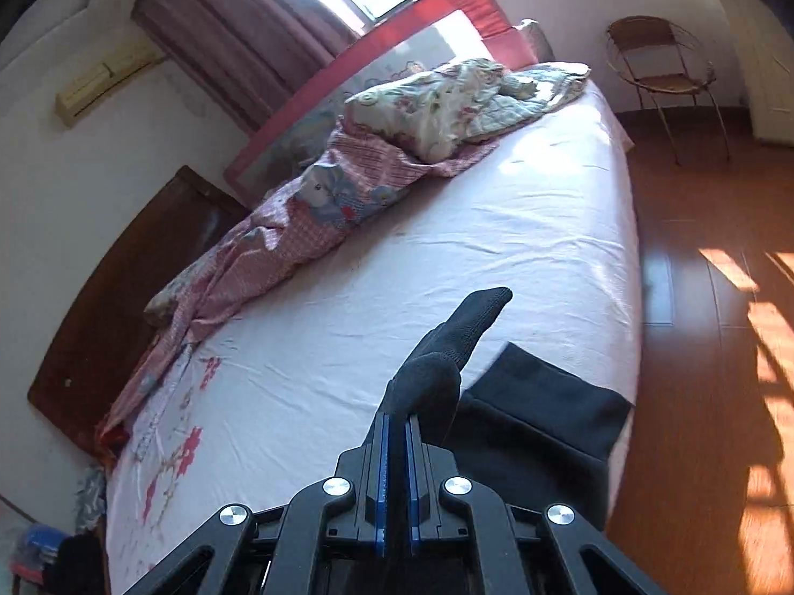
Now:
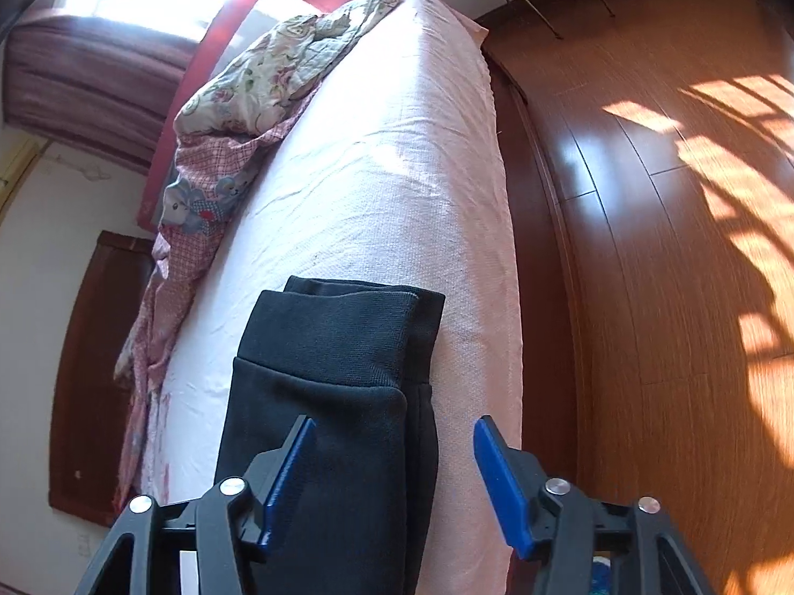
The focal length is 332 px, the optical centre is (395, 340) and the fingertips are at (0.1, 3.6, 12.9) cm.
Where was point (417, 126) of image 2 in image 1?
[618, 252]
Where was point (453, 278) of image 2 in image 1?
[626, 393]
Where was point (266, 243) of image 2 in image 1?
[450, 284]
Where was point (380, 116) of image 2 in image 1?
[588, 225]
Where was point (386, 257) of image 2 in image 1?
[596, 363]
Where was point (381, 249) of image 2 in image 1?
[593, 355]
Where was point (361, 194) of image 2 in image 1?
[580, 298]
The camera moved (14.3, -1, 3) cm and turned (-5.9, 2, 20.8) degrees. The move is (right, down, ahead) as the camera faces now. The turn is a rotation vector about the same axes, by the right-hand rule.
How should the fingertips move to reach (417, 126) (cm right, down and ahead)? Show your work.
Same point in image 1: (618, 252)
Lens distortion: too large to triangulate
Depth by eye ≈ 23.0 cm
Right of the camera ≈ 1.8 cm
Down from the camera ≈ -17.5 cm
From the fingertips = (right, down, depth) − fingertips = (1.8, -17.5, 23.0) − (0.1, 3.6, 12.9) = (1.7, -21.1, 10.1) cm
Between the fingers? no
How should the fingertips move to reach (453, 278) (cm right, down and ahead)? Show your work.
Same point in image 1: (626, 393)
Lens distortion: too large to triangulate
Depth by eye ≈ 19.5 cm
Right of the camera = (x − centre x) × depth / focal length = (453 − 395) × 19.5 / 332 = 3.4 cm
Down from the camera = (y − centre y) × depth / focal length = (278 − 340) × 19.5 / 332 = -3.6 cm
From the fingertips = (right, down, depth) − fingertips = (3.4, -3.6, 19.5) − (0.1, 3.6, 12.9) = (3.3, -7.2, 6.6) cm
Between the fingers? no
